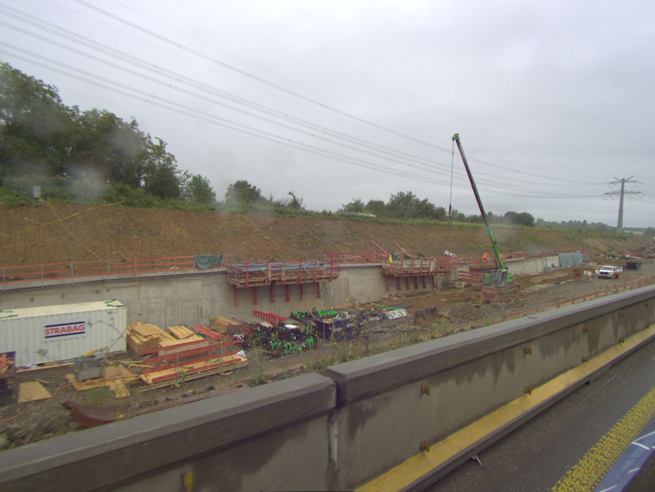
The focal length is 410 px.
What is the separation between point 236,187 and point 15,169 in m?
35.8

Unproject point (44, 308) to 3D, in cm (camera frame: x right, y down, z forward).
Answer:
(-1543, 328, 2186)

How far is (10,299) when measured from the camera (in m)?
25.7

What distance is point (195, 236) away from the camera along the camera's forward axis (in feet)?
132

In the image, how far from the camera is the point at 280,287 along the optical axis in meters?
38.7

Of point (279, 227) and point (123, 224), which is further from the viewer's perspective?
point (279, 227)

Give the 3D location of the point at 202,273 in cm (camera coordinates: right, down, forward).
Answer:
(-1050, 223, 3394)

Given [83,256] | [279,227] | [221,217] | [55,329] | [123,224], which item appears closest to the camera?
[55,329]

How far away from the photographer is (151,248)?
118ft

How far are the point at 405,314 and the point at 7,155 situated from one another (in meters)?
42.7

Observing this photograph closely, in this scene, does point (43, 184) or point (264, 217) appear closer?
point (43, 184)

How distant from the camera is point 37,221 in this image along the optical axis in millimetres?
33798

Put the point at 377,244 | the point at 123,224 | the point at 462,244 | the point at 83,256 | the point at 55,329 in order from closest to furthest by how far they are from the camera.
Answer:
the point at 55,329 → the point at 83,256 → the point at 123,224 → the point at 377,244 → the point at 462,244

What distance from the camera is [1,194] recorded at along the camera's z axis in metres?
36.0

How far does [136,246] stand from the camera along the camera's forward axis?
35504mm

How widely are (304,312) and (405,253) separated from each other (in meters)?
26.8

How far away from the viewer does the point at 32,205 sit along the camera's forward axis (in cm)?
3506

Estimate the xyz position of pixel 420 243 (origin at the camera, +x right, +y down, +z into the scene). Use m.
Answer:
(14.20, -0.40, 62.47)

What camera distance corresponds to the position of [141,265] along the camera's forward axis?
30.4 meters

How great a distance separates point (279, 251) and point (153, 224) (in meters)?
12.9

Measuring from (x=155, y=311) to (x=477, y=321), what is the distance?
82.3 ft

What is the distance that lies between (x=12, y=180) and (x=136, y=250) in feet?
48.3

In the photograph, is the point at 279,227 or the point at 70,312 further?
the point at 279,227
